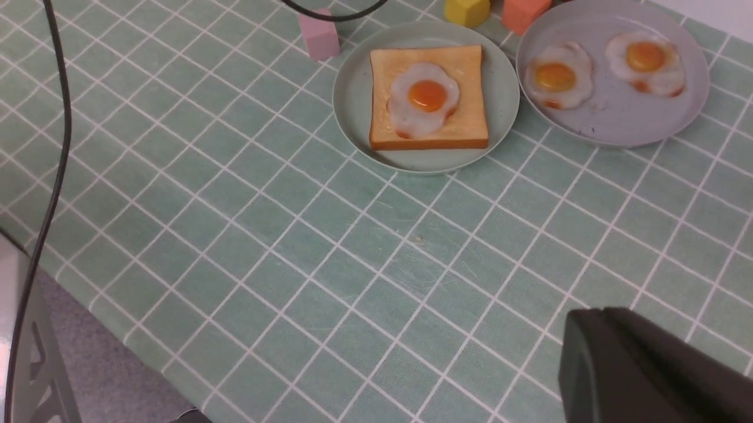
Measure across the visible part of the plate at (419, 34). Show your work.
Real size ≈ 18.7 cm
Edge pixels: (333, 98), (519, 98)
Size in pixels = 519 - 333 = 186 px
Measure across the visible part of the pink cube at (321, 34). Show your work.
Real size ≈ 3.5 cm
Edge pixels: (303, 39), (336, 30)
Size in pixels = √((336 - 303)² + (39 - 30)²) = 34 px
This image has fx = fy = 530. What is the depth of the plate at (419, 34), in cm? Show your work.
Distance = focal length · real size / size in pixels = 530 · 18.7 / 186 = 53.3 cm
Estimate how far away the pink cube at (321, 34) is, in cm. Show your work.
Distance = focal length · real size / size in pixels = 530 · 3.5 / 34 = 54.6 cm
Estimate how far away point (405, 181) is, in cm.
51.6
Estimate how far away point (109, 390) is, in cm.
115.6
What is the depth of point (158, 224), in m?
0.51
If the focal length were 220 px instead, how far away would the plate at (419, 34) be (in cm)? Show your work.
Distance = focal length · real size / size in pixels = 220 · 18.7 / 186 = 22.1 cm
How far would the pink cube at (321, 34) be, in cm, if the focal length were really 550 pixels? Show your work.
Distance = focal length · real size / size in pixels = 550 · 3.5 / 34 = 56.6 cm
